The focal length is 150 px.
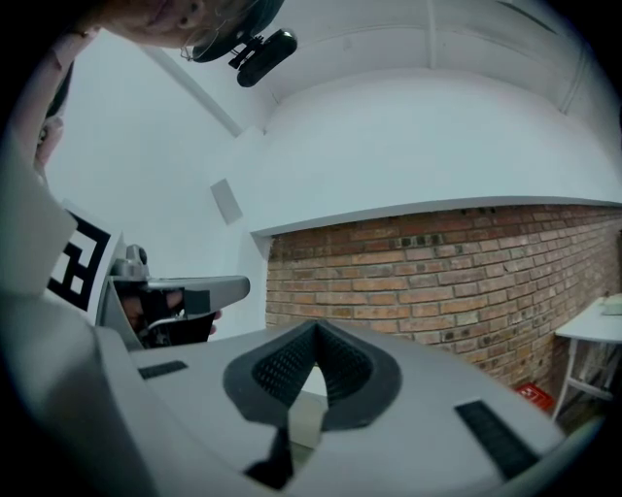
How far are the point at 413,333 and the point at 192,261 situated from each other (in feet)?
3.301

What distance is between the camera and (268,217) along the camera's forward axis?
0.715m

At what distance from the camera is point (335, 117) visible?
0.785 meters

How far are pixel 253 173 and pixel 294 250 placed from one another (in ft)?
1.805

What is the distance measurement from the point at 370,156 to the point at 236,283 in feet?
2.407

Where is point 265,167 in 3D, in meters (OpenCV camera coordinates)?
(-0.333, -0.519, 0.861)

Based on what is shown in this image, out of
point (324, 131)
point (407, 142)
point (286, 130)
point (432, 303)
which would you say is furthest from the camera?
point (286, 130)

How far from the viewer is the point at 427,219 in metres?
0.571

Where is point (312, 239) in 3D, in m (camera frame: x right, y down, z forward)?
(-0.021, -0.038, 0.764)

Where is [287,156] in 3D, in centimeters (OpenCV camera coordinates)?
(-18.2, -55.7, 81.4)

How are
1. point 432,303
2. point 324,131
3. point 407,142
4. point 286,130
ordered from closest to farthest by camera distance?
point 432,303, point 407,142, point 324,131, point 286,130

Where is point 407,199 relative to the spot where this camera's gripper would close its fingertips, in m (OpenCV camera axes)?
(0.352, -0.232, 0.382)

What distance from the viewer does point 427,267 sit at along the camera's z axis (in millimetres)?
524

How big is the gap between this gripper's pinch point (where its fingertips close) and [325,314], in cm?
58.2

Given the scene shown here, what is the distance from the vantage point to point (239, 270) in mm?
658

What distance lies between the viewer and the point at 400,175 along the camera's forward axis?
1.713ft

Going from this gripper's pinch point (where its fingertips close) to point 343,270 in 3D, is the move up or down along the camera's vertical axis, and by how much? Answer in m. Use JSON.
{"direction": "down", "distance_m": 0.057}

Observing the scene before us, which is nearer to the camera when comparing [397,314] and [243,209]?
[397,314]

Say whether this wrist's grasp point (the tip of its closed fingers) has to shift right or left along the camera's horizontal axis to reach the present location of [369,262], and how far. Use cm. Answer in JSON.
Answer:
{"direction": "right", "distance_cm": 24.3}

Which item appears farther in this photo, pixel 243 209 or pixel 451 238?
pixel 243 209

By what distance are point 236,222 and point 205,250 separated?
22.0 cm

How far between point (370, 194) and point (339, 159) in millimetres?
268

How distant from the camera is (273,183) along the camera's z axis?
0.780 metres

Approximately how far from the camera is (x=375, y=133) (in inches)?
24.81

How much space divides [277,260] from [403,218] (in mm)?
688

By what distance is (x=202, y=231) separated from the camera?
622 millimetres
